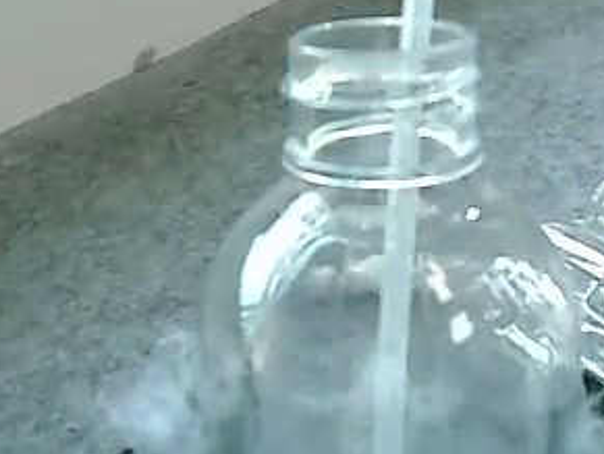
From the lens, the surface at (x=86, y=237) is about 386 mm away.
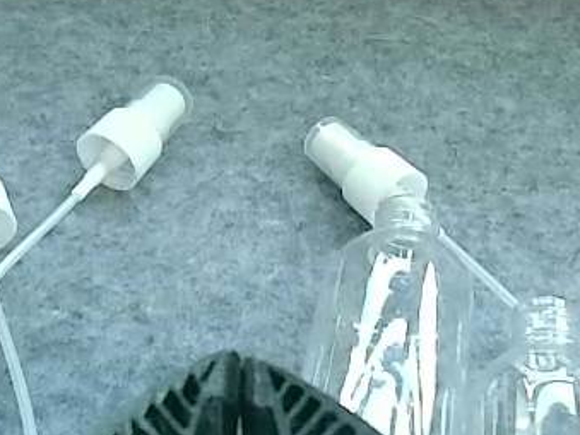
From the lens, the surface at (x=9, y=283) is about 231 mm away.
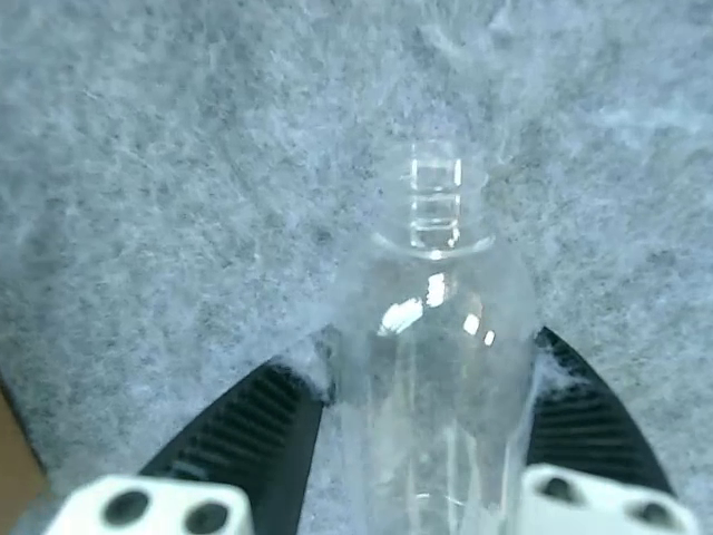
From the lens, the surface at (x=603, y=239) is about 118 mm away.
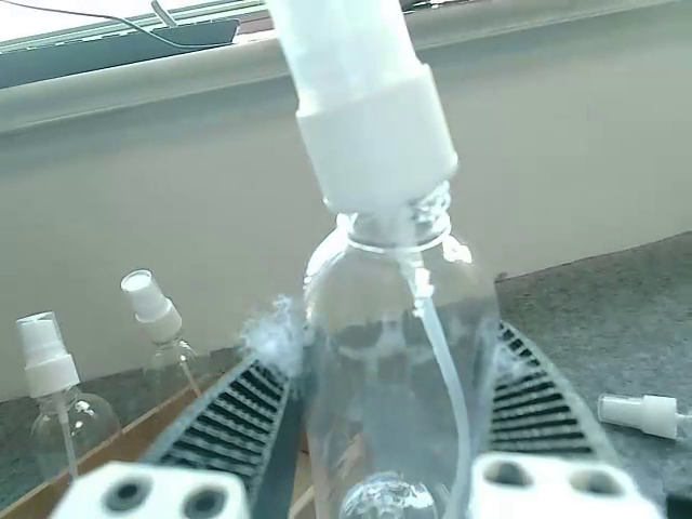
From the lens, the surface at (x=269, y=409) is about 100 mm away.
